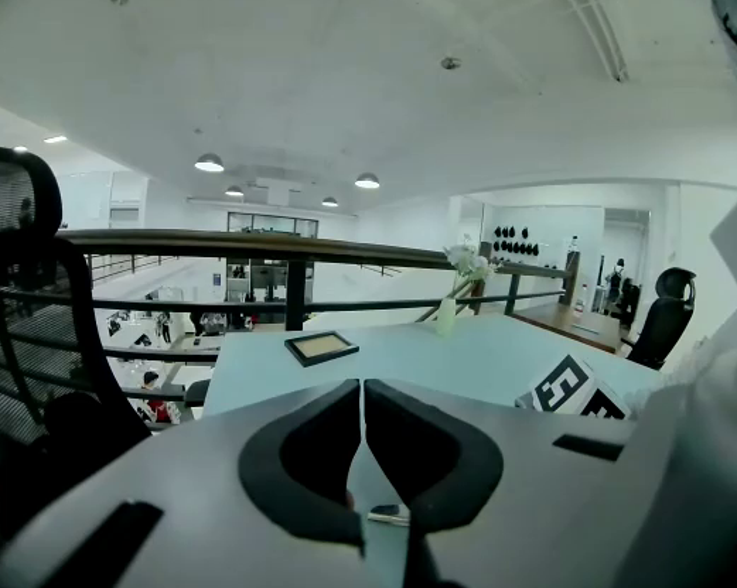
<question>Say how much deeper point column 299, row 112 sits than point column 273, row 348.</question>
<answer>around 2.37m</answer>
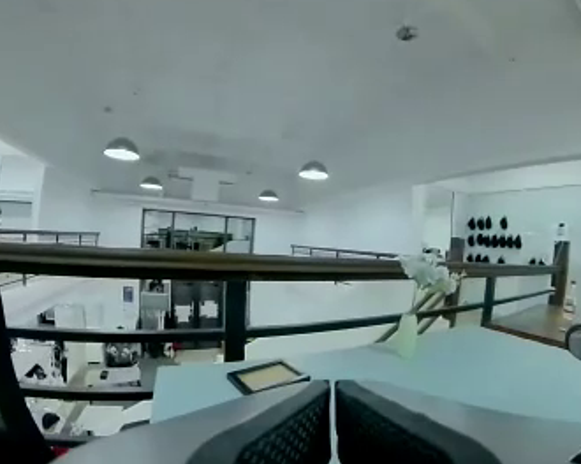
<question>Say how much deeper point column 139, row 72 sits than point column 495, row 37.</question>
<answer>around 1.03m</answer>
